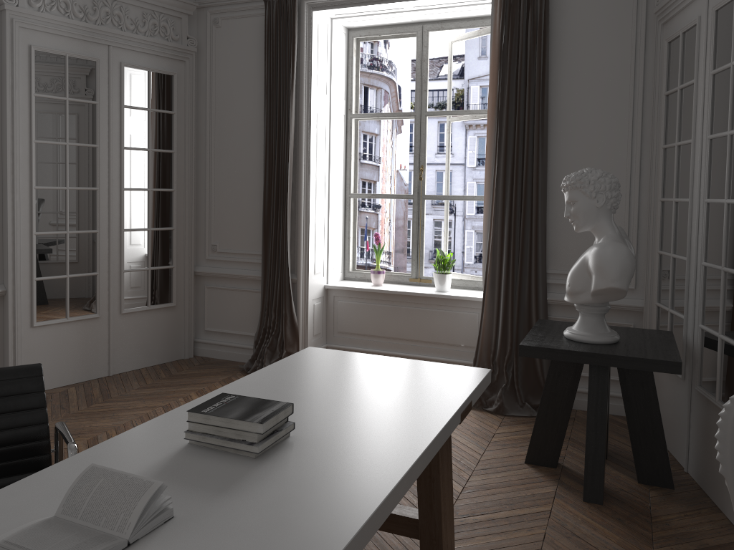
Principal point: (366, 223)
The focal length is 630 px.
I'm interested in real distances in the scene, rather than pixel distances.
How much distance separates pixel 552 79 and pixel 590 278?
184 centimetres

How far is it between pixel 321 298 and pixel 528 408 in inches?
79.9

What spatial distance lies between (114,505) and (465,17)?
191 inches

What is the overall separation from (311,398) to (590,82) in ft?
10.4

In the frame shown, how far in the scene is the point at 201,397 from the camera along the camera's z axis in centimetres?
232

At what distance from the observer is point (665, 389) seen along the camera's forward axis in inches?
153

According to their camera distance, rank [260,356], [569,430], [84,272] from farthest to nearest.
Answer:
1. [260,356]
2. [84,272]
3. [569,430]

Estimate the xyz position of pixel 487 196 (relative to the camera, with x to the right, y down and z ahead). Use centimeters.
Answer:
(88, -20, 462)

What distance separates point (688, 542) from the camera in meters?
2.79

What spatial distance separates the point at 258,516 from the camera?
1483 millimetres

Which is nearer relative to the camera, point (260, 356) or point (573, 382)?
point (573, 382)

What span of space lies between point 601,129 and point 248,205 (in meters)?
2.94

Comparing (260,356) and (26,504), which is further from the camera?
(260,356)

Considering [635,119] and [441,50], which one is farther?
[441,50]

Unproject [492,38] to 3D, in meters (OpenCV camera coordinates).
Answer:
(0.90, -1.34, 4.57)

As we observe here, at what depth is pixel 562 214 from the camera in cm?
453

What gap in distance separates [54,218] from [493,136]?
329cm

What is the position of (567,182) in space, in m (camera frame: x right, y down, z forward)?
(1.08, -0.22, 3.40)

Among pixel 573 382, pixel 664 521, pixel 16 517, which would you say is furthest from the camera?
pixel 573 382

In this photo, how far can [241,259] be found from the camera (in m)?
5.57

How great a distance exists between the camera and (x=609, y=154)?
4391mm

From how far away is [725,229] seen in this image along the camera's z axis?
122 inches

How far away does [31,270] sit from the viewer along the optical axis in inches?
181
